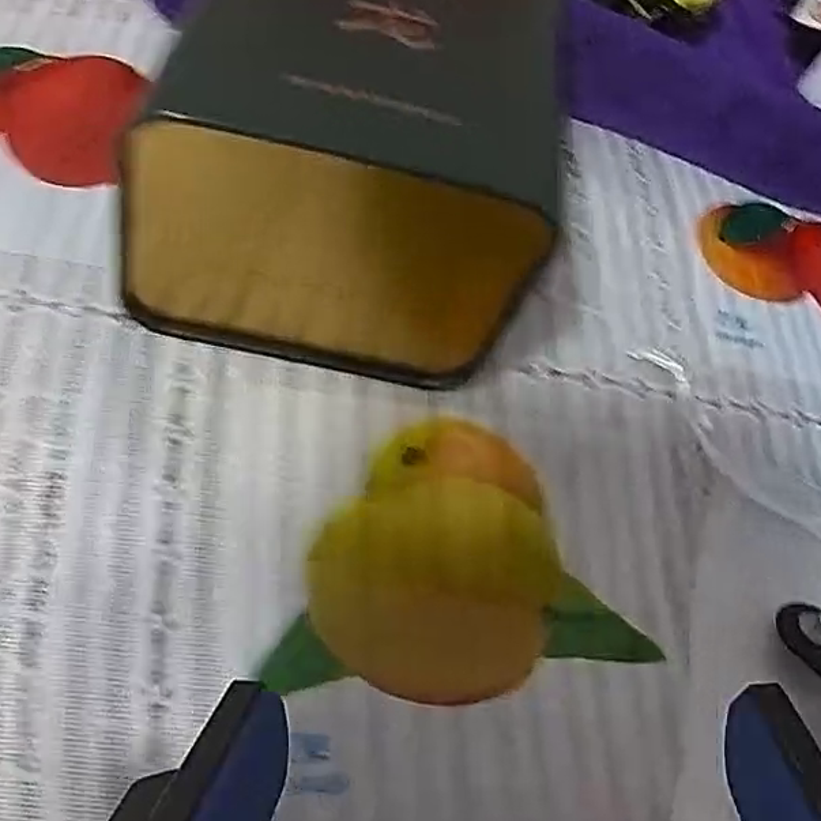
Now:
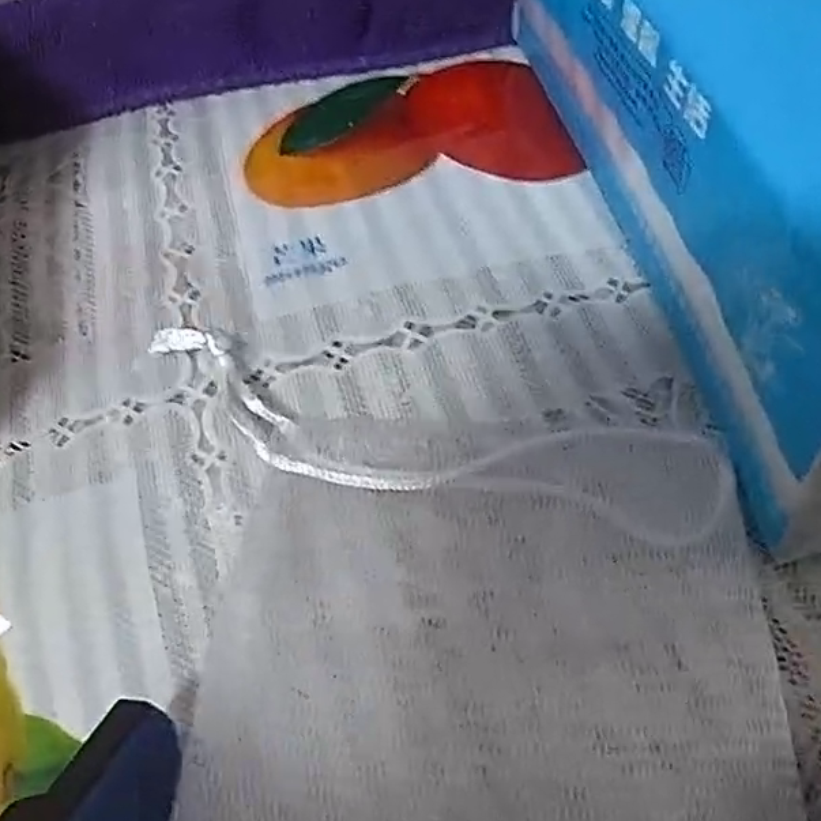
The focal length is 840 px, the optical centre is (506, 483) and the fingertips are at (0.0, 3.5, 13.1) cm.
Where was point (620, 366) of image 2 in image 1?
out of view
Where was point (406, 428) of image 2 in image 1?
[794, 480]
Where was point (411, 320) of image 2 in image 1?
[797, 407]
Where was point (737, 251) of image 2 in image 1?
out of view
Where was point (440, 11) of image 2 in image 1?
out of view
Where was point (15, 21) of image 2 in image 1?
[583, 18]
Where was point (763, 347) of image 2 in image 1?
out of view
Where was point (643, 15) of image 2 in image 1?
out of view
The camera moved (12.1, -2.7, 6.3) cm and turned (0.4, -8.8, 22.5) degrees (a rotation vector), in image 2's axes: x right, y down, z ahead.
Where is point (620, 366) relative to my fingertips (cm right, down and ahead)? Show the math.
In image 1: out of view, so can't triangulate
Depth ≈ 15.1 cm
Right of the camera = (x - centre x) × depth / focal length = (620 - 506) × 15.1 / 840 = 2.0 cm
Down from the camera = (y - centre y) × depth / focal length = (366 - 483) × 15.1 / 840 = -2.1 cm
From the fingertips = (right, down, depth) - fingertips = (2.0, -2.1, 15.1) - (0.0, 3.5, 13.1) = (2.0, -5.6, 2.0) cm
Is that point where the fingertips would close? no
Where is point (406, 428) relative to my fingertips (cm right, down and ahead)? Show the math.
In image 1: (794, 480)
Lens distortion: small
Without the rotation = (794, 480) rotated by (-0.4, 8.8, -22.5) degrees = (920, 342)
Disparity in x = 920 - 406 = 514 px
Pixels from centre = 920 - 506 = 414 px
Depth = (focal length × move right - pixels from centre × move ahead) / disparity = (840 × 12.1 - 414 × 6.3) / 514 = (10164 - 2608.2) / 514 = 7555.8 / 514 = 14.7 cm
Right of the camera = (x - centre x) × depth / focal length = (406 - 506) × 14.7 / 840 = -1.8 cm
Down from the camera = (y - centre y) × depth / focal length = (428 - 483) × 14.7 / 840 = -1.0 cm
From the fingertips = (right, down, depth) - fingertips = (-1.8, -1.0, 14.7) - (0.0, 3.5, 13.1) = (-1.8, -4.5, 1.6) cm
Is that point where the fingertips would close? no
